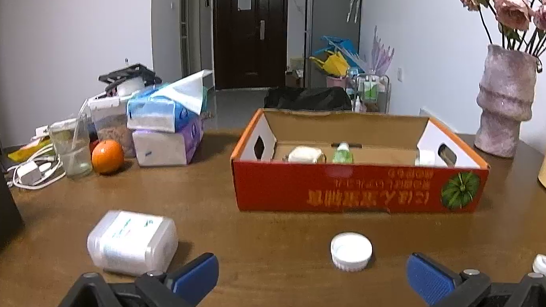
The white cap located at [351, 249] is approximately 41 mm in width.
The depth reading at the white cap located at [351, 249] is 284 mm.
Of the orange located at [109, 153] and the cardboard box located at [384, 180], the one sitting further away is the orange.
